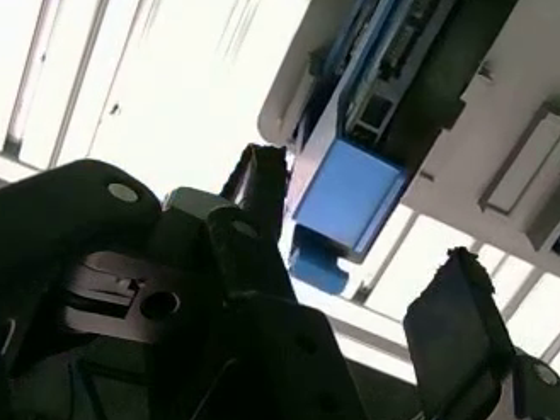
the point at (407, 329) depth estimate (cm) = 15
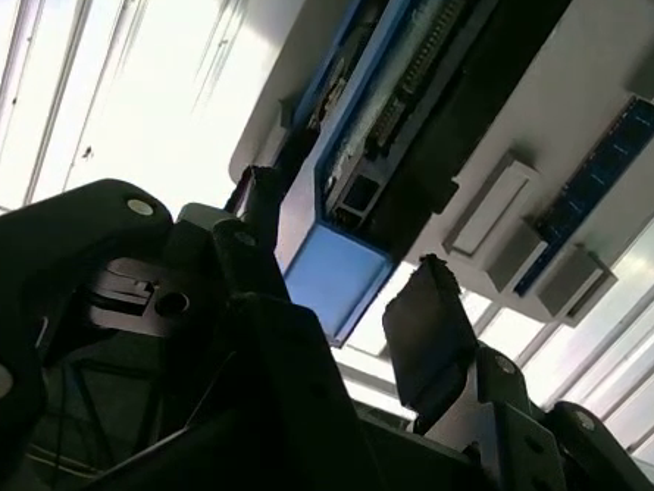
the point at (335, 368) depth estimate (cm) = 9
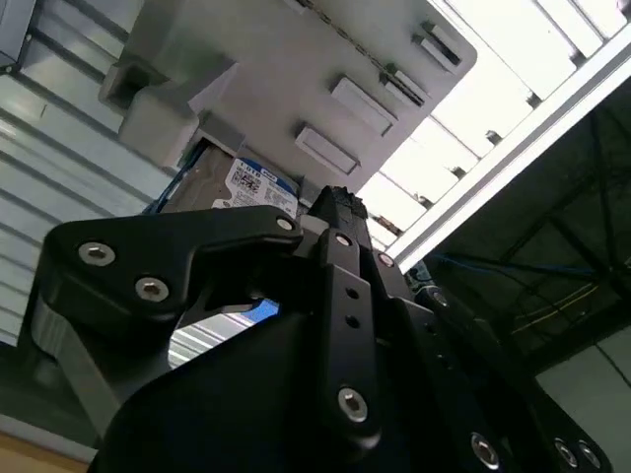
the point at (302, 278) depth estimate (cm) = 11
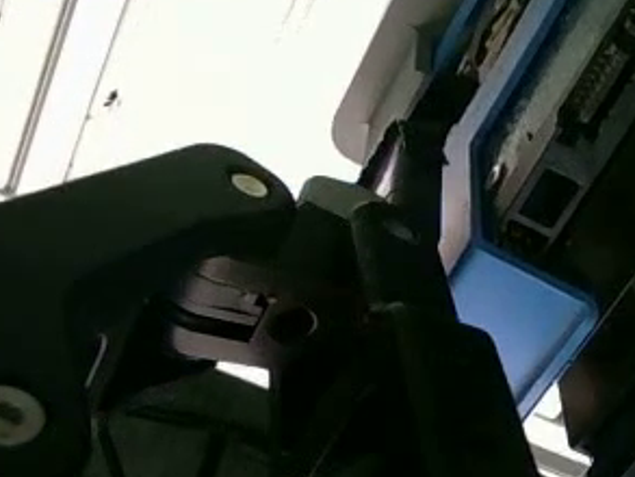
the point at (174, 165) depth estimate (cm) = 11
